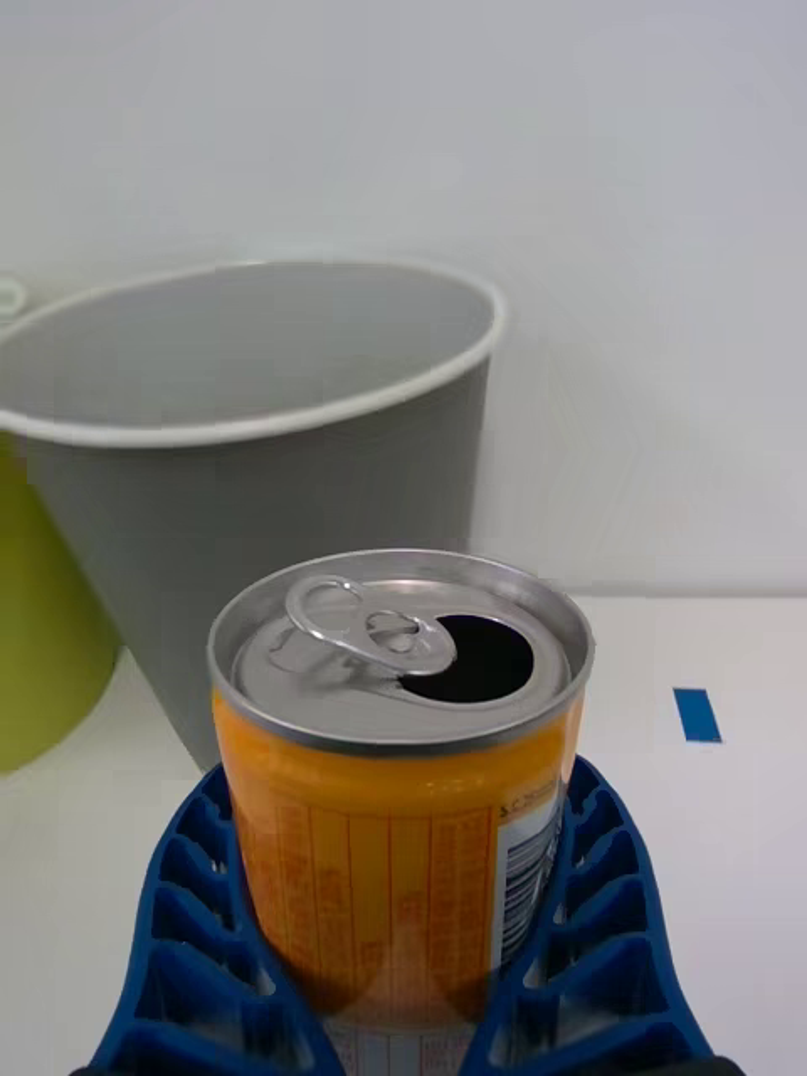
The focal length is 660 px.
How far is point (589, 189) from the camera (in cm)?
31.7
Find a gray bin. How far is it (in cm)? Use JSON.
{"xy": [253, 490], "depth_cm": 19.9}
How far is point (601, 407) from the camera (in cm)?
38.4
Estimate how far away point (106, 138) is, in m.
0.321
